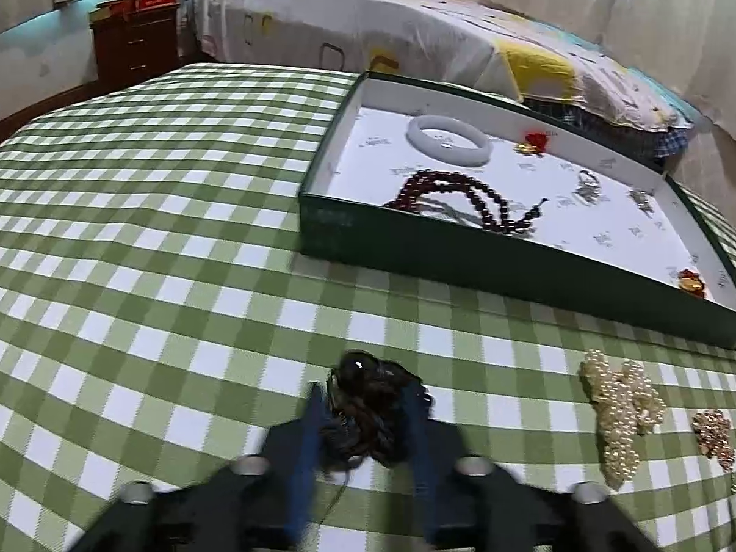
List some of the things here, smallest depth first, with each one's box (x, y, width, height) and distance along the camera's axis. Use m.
1. white bangle: [406, 115, 86, 52]; 0.255 m
2. silver earring: [575, 170, 26, 35]; 0.273 m
3. red gold jewelry: [515, 131, 35, 24]; 0.295 m
4. brown wooden nightstand: [92, 5, 87, 87]; 1.271 m

